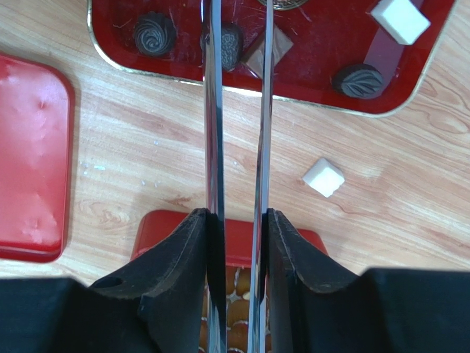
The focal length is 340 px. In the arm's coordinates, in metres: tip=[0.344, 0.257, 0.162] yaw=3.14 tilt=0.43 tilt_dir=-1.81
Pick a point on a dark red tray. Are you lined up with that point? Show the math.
Dark red tray: pixel (139, 67)
Spot straight below the gripper: (217, 120)
Offset right in the picture ~ -0.052 m
Offset up in the picture ~ 0.047 m
Picture right, in the arm's axes = (cos(yaw), sin(yaw)) = (cos(3.14), sin(3.14)) = (-1.000, 0.002)
Picture up, in the arm's axes = (-sin(yaw), cos(yaw)) = (-0.002, -1.000)
Move = offset right * picture right + offset up * picture up = -0.052 * (-1.000, 0.002) + 0.047 * (-0.002, -1.000) = (0.052, -0.047) m
New position = tip + move = (0.344, 0.257) + (0.052, -0.047) = (0.396, 0.210) m
Length of the move = sqrt(0.052**2 + (-0.047)**2) = 0.070 m
Lined up (within 0.02 m)? 0.070 >= 0.02, so no
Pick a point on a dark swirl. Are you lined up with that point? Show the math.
Dark swirl: pixel (155, 35)
Spot straight below the gripper: (217, 120)
Offset right in the picture ~ -0.039 m
Offset up in the picture ~ 0.067 m
Picture right, in the arm's axes = (cos(yaw), sin(yaw)) = (cos(3.14), sin(3.14)) = (-1.000, 0.002)
Picture up, in the arm's axes = (-sin(yaw), cos(yaw)) = (-0.002, -1.000)
Move = offset right * picture right + offset up * picture up = -0.039 * (-1.000, 0.002) + 0.067 * (-0.002, -1.000) = (0.039, -0.067) m
New position = tip + move = (0.344, 0.257) + (0.039, -0.067) = (0.383, 0.190) m
Length of the move = sqrt(0.039**2 + (-0.067)**2) = 0.078 m
Lined up (within 0.02 m)? 0.078 >= 0.02, so no
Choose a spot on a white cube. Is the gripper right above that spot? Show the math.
White cube: pixel (400, 16)
Spot straight below the gripper: (217, 120)
Offset right in the picture ~ 0.129 m
Offset up in the picture ~ 0.075 m
Picture right, in the arm's axes = (cos(yaw), sin(yaw)) = (cos(3.14), sin(3.14)) = (-1.000, 0.002)
Picture up, in the arm's axes = (-sin(yaw), cos(yaw)) = (-0.002, -1.000)
Move = offset right * picture right + offset up * picture up = 0.129 * (-1.000, 0.002) + 0.075 * (-0.002, -1.000) = (-0.129, -0.075) m
New position = tip + move = (0.344, 0.257) + (-0.129, -0.075) = (0.215, 0.182) m
Length of the move = sqrt((-0.129)**2 + (-0.075)**2) = 0.149 m
Lined up (within 0.02 m)? 0.149 >= 0.02, so no
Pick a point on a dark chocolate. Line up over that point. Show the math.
Dark chocolate: pixel (231, 45)
Spot straight below the gripper: (217, 120)
Offset right in the picture ~ 0.011 m
Offset up in the picture ~ 0.060 m
Picture right, in the arm's axes = (cos(yaw), sin(yaw)) = (cos(3.14), sin(3.14)) = (-1.000, 0.002)
Picture up, in the arm's axes = (-sin(yaw), cos(yaw)) = (-0.002, -1.000)
Move = offset right * picture right + offset up * picture up = 0.011 * (-1.000, 0.002) + 0.060 * (-0.002, -1.000) = (-0.011, -0.060) m
New position = tip + move = (0.344, 0.257) + (-0.011, -0.060) = (0.333, 0.197) m
Length of the move = sqrt((-0.011)**2 + (-0.060)**2) = 0.061 m
Lined up before the move (within 0.02 m)? 0.061 >= 0.02, so no
